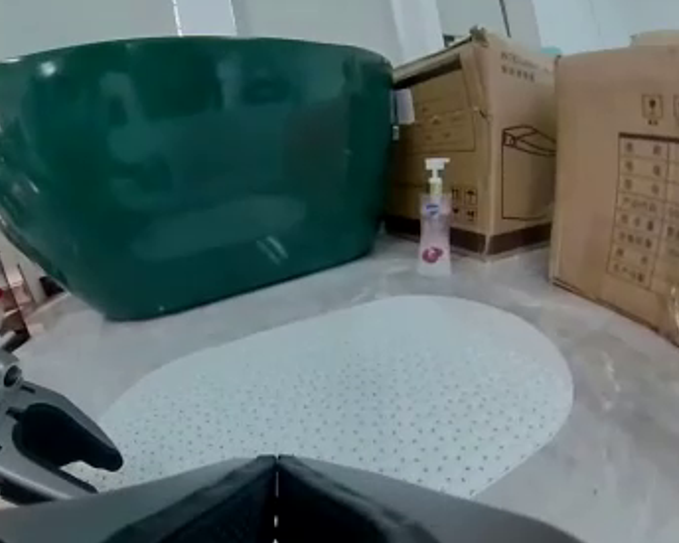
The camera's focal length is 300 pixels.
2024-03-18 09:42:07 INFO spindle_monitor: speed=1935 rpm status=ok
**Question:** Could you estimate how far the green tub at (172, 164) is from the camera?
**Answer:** About 48.0cm.

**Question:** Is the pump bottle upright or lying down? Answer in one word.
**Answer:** Upright

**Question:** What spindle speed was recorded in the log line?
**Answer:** 1935 rpm

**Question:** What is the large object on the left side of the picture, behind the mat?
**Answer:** It is a large, glossy green tub.

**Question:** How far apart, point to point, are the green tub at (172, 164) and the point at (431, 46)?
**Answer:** About 127.0cm.

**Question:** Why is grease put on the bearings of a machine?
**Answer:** Grease reduces friction and wear so the bearings turn smoothly and last longer.

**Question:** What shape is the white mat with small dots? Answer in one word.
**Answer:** Oval

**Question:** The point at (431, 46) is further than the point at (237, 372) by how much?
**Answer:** About 78.6cm.

